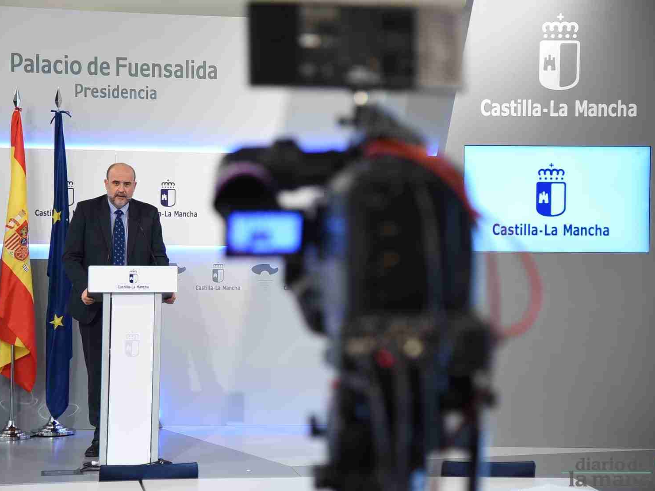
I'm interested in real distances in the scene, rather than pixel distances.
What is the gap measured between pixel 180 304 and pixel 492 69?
2.96m

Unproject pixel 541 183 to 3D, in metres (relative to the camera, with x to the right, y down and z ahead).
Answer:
(1.58, -0.46, 5.80)

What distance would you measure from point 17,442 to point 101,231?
1706mm

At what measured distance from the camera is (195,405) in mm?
6044

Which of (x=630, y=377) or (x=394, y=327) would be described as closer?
(x=394, y=327)

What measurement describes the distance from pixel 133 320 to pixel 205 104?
237cm

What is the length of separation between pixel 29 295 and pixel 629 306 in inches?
174

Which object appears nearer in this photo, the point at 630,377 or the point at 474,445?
the point at 474,445

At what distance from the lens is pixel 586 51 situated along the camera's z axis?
5.84 metres

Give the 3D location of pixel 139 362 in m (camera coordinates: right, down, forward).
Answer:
(-1.02, 0.64, 4.22)

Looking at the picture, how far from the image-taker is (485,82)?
580cm

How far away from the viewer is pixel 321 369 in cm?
624

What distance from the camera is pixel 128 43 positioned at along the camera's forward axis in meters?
5.93

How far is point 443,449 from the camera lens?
1.11 meters

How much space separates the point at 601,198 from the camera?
19.1 feet

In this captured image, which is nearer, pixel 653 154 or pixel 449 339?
pixel 449 339

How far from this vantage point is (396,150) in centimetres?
114

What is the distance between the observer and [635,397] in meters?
5.93

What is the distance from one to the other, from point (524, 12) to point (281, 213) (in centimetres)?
507

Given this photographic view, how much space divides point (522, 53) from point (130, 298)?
11.3 feet

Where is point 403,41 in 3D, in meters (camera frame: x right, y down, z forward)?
(0.11, -0.31, 1.17)
